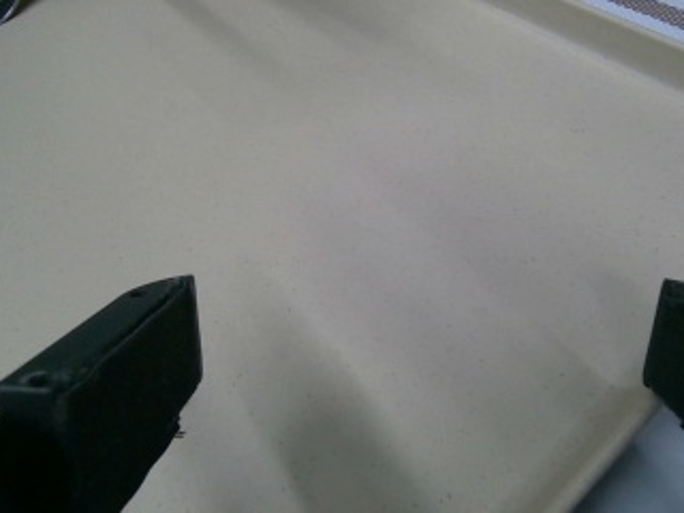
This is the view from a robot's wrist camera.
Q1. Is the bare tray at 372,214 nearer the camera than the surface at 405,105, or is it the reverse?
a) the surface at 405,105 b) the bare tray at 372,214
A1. b) the bare tray at 372,214

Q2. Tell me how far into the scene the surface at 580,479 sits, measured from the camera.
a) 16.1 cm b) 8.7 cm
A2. b) 8.7 cm

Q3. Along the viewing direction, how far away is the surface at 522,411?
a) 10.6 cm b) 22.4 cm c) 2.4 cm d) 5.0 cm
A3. a) 10.6 cm

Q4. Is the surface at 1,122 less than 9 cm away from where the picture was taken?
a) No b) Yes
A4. a) No

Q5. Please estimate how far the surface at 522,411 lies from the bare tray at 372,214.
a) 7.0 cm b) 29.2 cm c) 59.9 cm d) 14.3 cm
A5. a) 7.0 cm

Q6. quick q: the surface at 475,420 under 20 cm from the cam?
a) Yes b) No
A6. a) Yes

